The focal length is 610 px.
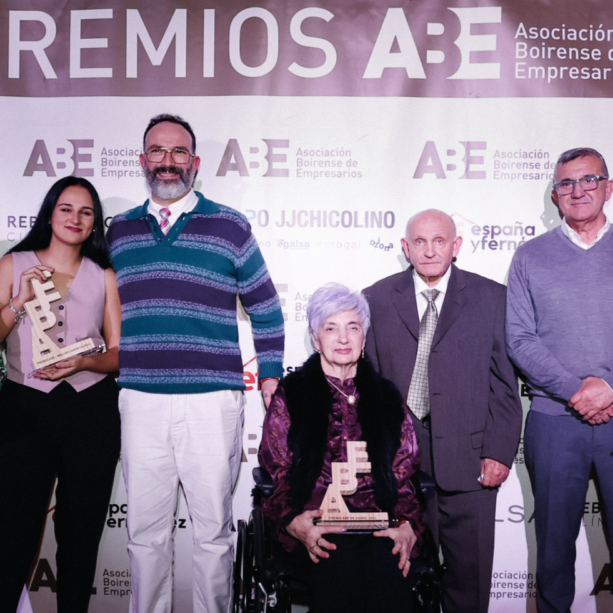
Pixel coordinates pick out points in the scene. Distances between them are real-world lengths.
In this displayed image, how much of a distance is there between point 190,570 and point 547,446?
195 cm

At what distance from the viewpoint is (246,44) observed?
3.21m

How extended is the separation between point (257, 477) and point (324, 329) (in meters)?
0.66

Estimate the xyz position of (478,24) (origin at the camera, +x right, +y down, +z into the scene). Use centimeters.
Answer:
(89, -146, 316)

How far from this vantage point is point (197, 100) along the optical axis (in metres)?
3.23

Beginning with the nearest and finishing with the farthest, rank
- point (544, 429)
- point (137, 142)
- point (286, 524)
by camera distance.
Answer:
point (286, 524), point (544, 429), point (137, 142)

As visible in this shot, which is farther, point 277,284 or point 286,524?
point 277,284

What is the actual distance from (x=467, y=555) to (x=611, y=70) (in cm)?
253

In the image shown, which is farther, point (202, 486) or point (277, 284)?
point (277, 284)

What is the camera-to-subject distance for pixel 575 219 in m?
2.79

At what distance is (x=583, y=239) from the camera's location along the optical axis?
9.34 ft

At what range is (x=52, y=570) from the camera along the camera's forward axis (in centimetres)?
326

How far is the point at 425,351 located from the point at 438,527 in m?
0.84

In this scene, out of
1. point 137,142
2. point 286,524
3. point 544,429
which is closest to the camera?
point 286,524

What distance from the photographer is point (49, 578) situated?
327 cm

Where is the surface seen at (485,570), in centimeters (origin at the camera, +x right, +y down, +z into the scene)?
(82, 122, 282)

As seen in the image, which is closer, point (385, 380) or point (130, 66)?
point (385, 380)

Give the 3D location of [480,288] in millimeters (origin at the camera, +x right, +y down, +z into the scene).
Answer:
(821, -85, 2877)

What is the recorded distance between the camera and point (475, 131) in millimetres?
3189

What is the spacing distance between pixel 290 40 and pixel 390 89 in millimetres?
580

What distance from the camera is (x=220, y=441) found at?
277cm

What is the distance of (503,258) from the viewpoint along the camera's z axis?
3221 millimetres

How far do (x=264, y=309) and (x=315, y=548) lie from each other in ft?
3.76
